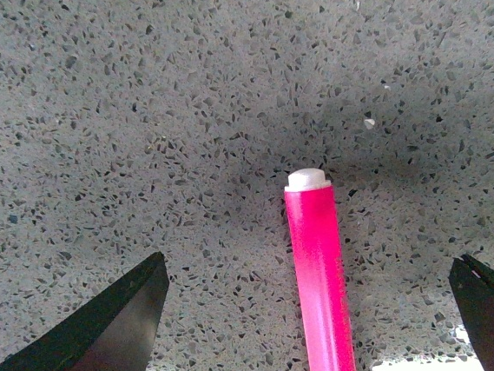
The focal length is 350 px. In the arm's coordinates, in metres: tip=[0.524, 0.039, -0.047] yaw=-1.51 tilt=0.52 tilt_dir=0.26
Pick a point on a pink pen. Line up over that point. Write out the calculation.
Pink pen: pixel (319, 278)
Going straight down, the gripper lands at: (302, 258)
Error right in the image ≈ 0.006 m
Error up in the image ≈ -0.005 m
Image right, in the arm's axes = (cos(yaw), sin(yaw)) = (cos(-1.51), sin(-1.51)) = (0.061, -0.998)
Image up, in the arm's axes = (-sin(yaw), cos(yaw)) = (0.998, 0.061)
Move = error right × image right + error up × image up = 0.006 × (0.061, -0.998) + (-0.005) × (0.998, 0.061) = (-0.005, -0.006) m
Target = tip + move = (0.524, 0.039) + (-0.005, -0.006) = (0.519, 0.033) m
Length of the move = √((-0.005)² + (-0.006)²) = 0.008 m
Already lined up (within 0.02 m)? 0.008 < 0.02, so yes
